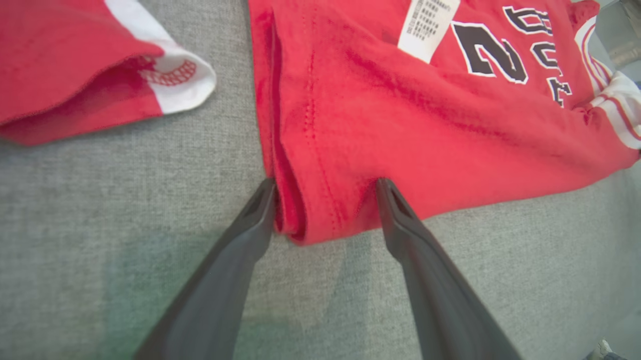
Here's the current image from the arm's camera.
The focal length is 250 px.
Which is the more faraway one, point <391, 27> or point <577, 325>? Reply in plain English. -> The more distant is point <577, 325>.
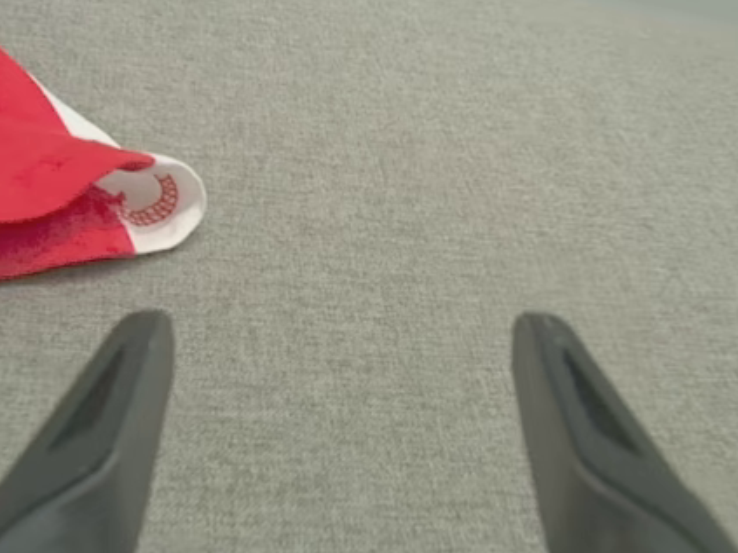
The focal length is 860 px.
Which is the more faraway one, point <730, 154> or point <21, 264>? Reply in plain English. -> The more distant is point <730, 154>.
